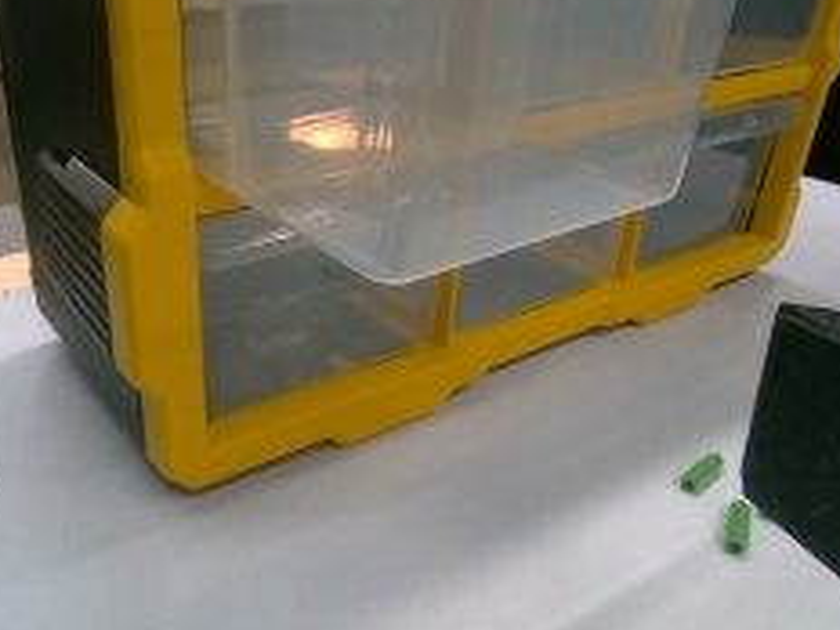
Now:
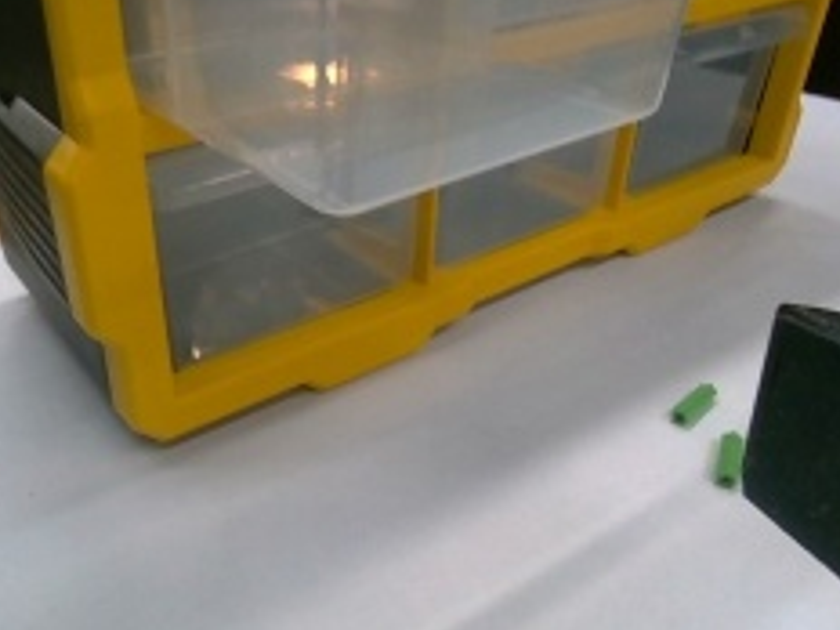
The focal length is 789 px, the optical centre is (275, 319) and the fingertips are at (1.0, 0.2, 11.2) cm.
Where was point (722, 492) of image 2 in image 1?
[731, 558]
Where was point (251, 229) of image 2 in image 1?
[283, 288]
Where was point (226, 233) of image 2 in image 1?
[260, 291]
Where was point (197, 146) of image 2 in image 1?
[245, 210]
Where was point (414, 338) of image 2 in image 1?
[433, 398]
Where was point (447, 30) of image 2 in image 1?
[474, 109]
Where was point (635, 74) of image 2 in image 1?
[645, 157]
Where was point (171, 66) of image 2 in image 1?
[228, 138]
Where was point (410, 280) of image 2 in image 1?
[431, 343]
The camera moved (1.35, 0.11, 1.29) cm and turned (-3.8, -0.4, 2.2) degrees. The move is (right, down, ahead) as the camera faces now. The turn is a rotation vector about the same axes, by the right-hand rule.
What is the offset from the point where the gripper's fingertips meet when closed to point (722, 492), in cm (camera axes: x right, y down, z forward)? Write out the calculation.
Same point in image 1: (731, 558)
Lens distortion: small, but there's too little parallax to triangulate reliably
Depth ≈ 25.9 cm
Right of the camera = (x - centre x) × depth / focal length = (722 - 275) × 25.9 / 789 = 14.7 cm
Down from the camera = (y - centre y) × depth / focal length = (492 - 319) × 25.9 / 789 = 5.7 cm
Offset = (right, down, depth) - fingertips = (14.7, 5.7, 25.9) - (1.0, 0.2, 11.2) = (13.7, 5.5, 14.7) cm
Would the fingertips close on that exact spot? no
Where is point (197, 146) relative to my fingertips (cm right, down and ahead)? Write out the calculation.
Same point in image 1: (245, 210)
Lens distortion: small
Corrected for the turn = (245, 210) rotated by (3.8, 0.4, -2.2) degrees = (245, 157)
Parallax in x = 245 - 197 = 48 px
Pixels from centre = 245 - 275 = -30 px
Depth = (focal length × move right - pixels from centre × move ahead) / parallax = (789 × 1.35 - (-30) × 1.29) / 48 = (1065.15 - (-38.7)) / 48 = 1103.85 / 48 = 23.0 cm
Right of the camera = (x - centre x) × depth / focal length = (197 - 275) × 23.0 / 789 = -2.3 cm
Down from the camera = (y - centre y) × depth / focal length = (146 - 319) × 23.0 / 789 = -5.0 cm
Offset = (right, down, depth) - fingertips = (-2.3, -5.0, 23.0) - (1.0, 0.2, 11.2) = (-3.3, -5.2, 11.8) cm
Would the fingertips close on that exact spot? no
